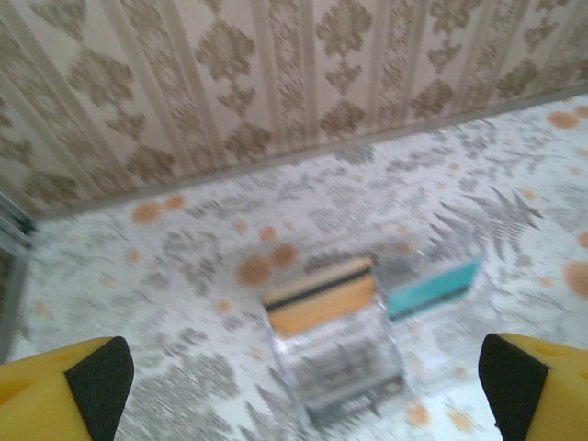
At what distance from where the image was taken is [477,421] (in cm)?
31.8

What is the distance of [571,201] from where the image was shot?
44.2 cm

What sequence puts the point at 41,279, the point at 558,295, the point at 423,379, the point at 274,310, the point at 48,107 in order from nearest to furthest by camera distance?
the point at 274,310 < the point at 423,379 < the point at 558,295 < the point at 48,107 < the point at 41,279

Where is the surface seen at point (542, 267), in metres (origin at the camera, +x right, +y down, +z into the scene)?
(0.273, 0.052, 0.395)

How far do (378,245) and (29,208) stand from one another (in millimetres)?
495

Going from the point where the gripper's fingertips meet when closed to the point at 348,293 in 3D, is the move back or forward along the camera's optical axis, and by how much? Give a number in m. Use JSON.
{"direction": "forward", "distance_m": 0.203}

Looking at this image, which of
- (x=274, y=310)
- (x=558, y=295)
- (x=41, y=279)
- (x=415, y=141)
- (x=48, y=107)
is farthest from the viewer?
(x=415, y=141)

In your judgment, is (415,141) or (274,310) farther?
(415,141)

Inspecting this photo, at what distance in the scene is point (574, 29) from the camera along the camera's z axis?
497mm

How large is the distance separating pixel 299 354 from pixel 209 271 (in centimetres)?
14.6

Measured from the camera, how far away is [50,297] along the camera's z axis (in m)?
0.425

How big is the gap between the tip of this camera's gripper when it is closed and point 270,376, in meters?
0.288

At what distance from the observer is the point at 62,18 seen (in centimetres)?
34.6

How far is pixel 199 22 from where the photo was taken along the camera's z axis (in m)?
0.378

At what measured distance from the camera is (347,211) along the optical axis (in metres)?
0.461

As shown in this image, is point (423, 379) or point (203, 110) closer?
point (423, 379)

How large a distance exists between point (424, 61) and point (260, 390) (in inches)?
17.84

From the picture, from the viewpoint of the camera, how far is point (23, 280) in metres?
0.442

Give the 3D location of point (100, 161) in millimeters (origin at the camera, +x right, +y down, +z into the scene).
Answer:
(-267, -81, 483)

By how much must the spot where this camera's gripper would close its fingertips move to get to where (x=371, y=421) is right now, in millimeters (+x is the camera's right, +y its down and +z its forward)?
(66, 148, 231)

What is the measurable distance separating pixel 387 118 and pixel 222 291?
1.157 ft

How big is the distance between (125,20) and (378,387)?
42.4 cm

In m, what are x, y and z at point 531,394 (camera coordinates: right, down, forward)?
(0.049, 0.036, 0.074)

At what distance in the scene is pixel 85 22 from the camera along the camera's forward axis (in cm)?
35.2

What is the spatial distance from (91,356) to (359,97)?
0.488m

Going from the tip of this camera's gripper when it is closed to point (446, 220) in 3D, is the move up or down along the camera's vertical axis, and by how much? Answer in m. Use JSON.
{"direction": "up", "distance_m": 0.035}
